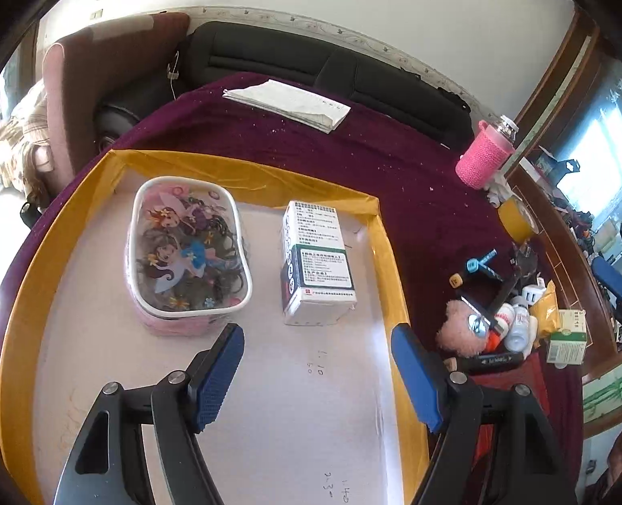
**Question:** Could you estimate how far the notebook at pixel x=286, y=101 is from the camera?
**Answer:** 36.3 centimetres

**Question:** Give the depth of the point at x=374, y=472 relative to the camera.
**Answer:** 10.1 centimetres

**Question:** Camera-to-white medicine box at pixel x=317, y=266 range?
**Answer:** 13.7 centimetres

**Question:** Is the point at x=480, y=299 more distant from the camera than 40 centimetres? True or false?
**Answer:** False

